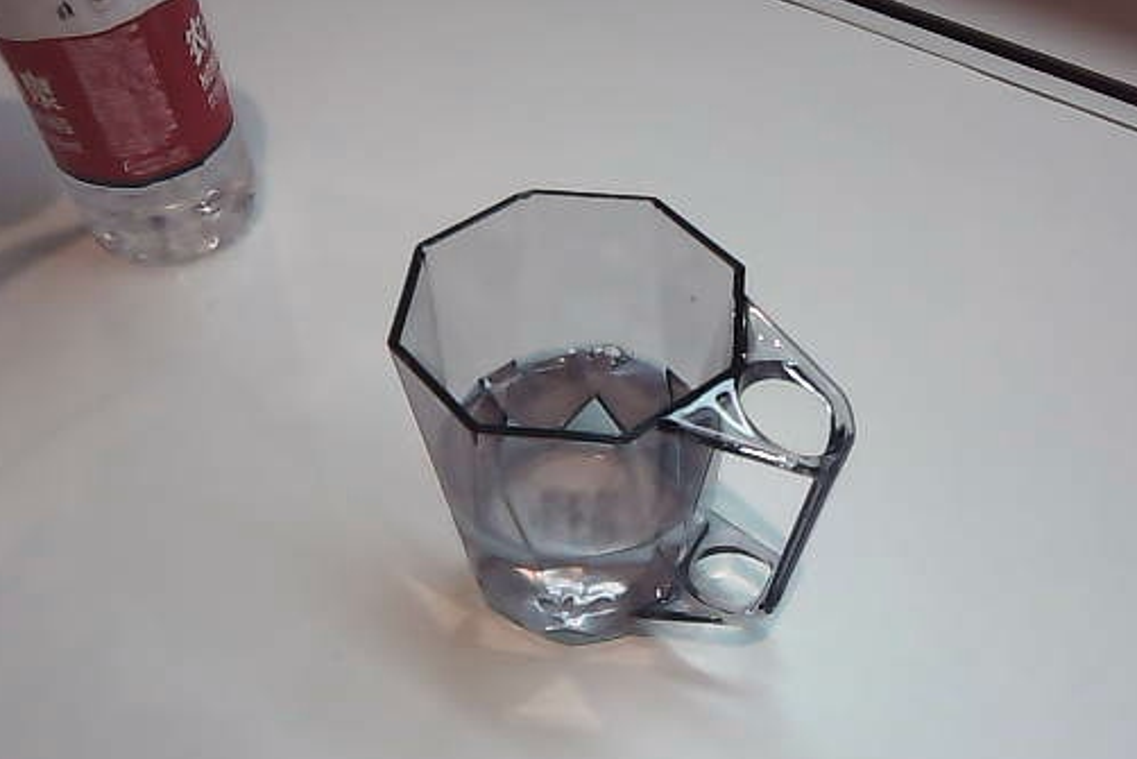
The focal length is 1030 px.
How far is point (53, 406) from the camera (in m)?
0.340
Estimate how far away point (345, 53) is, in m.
0.454
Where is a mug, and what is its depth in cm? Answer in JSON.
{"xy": [580, 404], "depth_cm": 27.3}
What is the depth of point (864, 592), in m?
0.303
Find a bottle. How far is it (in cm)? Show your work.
Pixel: (127, 112)
Opposite edges: (46, 146), (219, 60)
Size in the image = √((219 − 46)² + (146 − 60)²) = 193 px
True size ≈ 6.2 cm
Depth = focal length × true size / size in the image = 1030 × 6.2 / 193 = 33.1 cm
